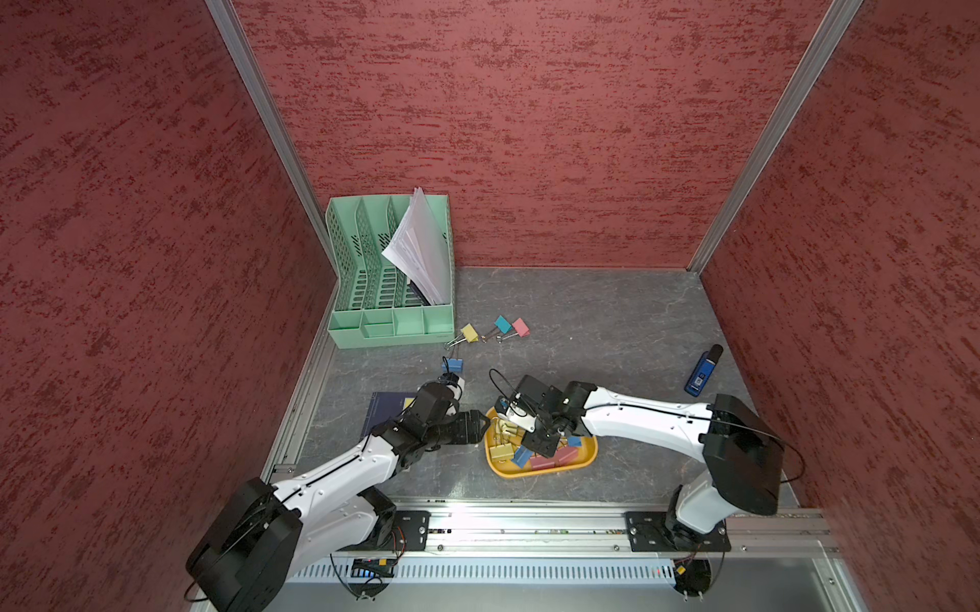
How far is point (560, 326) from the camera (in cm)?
108.9
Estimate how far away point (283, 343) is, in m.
0.943
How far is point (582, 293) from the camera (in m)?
1.175
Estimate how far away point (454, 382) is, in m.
0.804
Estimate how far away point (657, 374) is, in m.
0.995
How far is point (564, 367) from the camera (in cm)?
100.3
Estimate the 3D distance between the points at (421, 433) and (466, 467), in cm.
23.4
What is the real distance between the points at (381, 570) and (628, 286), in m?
0.985
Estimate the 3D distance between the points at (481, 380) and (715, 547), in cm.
60.7
